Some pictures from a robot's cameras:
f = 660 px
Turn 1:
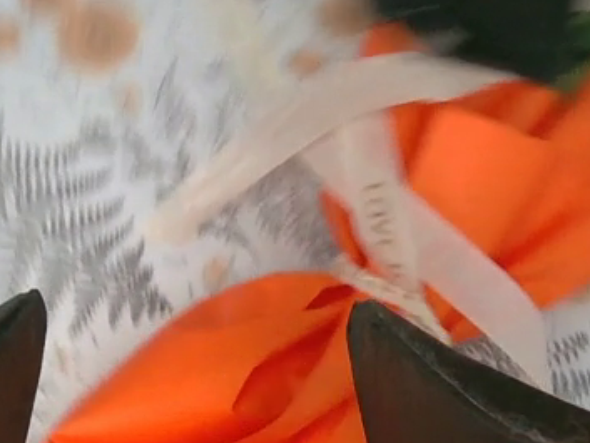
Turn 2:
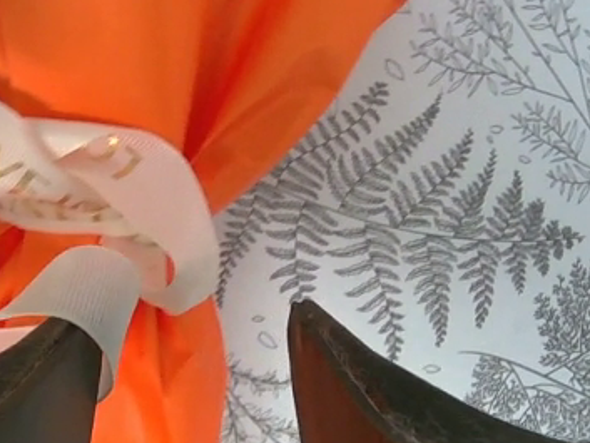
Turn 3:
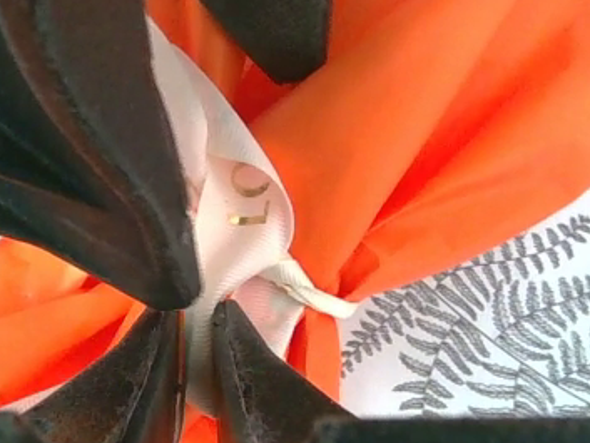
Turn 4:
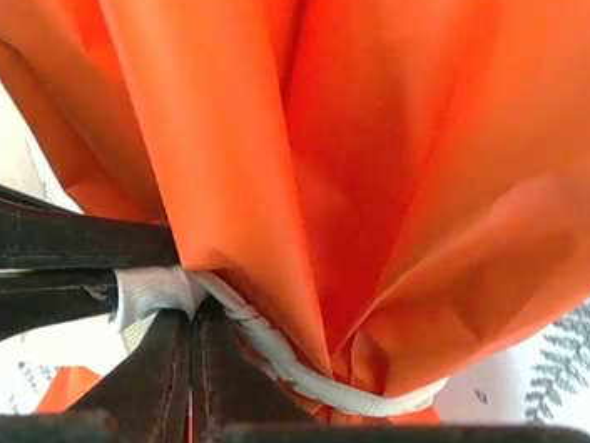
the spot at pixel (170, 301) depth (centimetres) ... 12
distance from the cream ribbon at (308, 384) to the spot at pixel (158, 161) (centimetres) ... 5
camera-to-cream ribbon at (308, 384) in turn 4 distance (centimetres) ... 12
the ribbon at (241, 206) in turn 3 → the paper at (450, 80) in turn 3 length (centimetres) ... 5
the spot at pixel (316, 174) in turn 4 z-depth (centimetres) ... 13
